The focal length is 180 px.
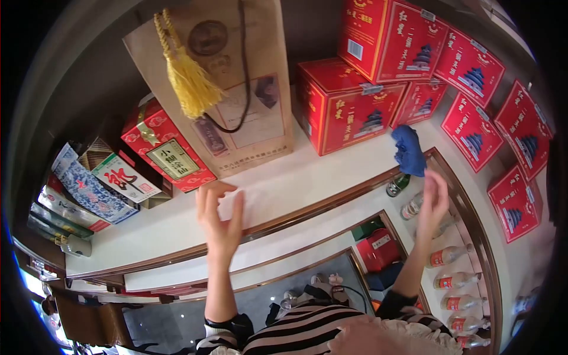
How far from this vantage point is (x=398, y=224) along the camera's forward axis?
0.65m

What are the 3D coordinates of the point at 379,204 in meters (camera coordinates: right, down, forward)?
(0.403, 0.104, 0.687)

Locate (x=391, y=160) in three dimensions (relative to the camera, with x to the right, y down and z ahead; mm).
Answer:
(224, -42, 331)

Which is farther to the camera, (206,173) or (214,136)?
(206,173)

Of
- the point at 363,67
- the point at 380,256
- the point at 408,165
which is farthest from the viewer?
the point at 380,256

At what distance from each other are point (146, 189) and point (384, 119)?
1.611 feet

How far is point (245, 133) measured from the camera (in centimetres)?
26.7

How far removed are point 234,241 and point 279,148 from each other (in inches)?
7.04

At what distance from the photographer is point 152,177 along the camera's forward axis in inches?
11.09

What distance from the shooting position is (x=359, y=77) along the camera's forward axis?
0.24 metres

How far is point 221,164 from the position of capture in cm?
31.3

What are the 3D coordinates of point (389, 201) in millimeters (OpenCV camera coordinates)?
(455, 93, 685)

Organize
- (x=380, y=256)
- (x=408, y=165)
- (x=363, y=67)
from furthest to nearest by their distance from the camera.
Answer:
(x=380, y=256) > (x=408, y=165) > (x=363, y=67)

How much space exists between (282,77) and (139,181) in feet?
0.95

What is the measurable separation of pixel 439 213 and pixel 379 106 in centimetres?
21.9

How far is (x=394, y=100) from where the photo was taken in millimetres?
275

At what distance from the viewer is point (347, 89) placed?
22.3 centimetres

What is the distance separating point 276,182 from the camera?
33.1cm

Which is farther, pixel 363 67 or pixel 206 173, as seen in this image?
pixel 206 173

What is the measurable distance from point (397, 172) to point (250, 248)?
638mm

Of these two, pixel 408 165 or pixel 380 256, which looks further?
pixel 380 256

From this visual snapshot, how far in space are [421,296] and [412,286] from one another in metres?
0.43

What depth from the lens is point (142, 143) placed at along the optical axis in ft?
0.65
